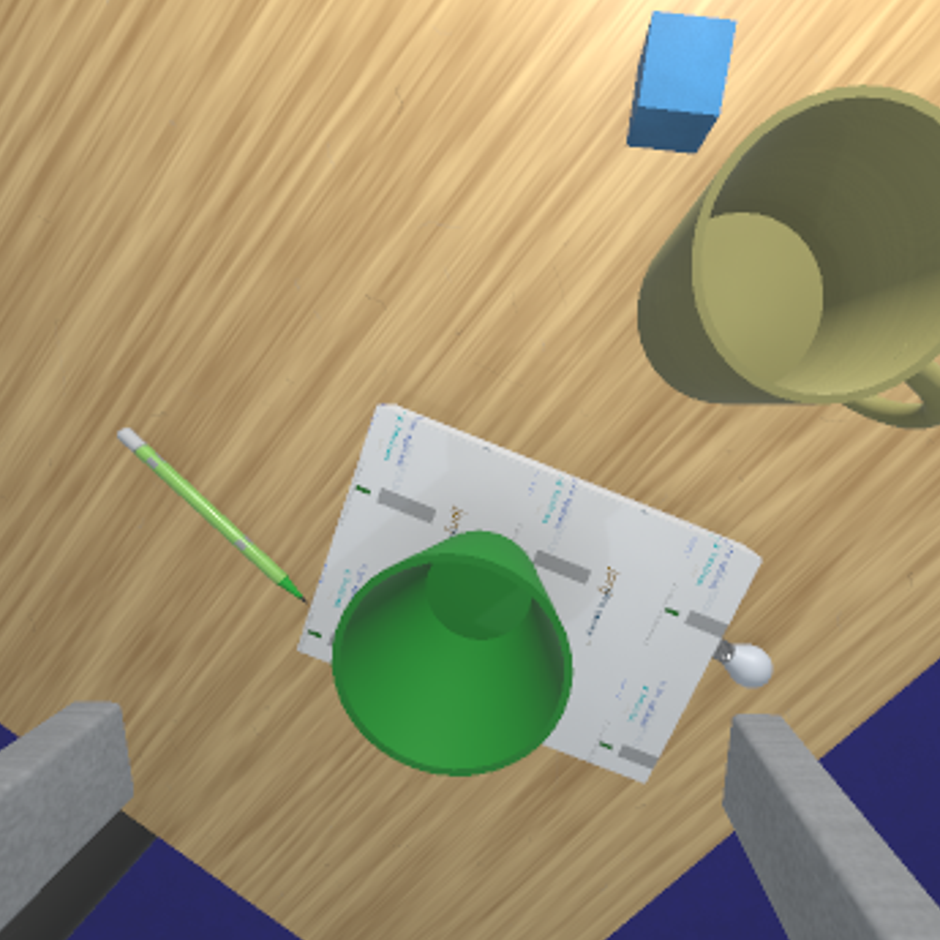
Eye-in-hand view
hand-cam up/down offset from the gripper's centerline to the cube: up 18.6 cm
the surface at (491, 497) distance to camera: 24.7 cm
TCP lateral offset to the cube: right 7.9 cm
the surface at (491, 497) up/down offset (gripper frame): up 1.8 cm
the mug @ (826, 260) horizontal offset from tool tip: right 15.5 cm
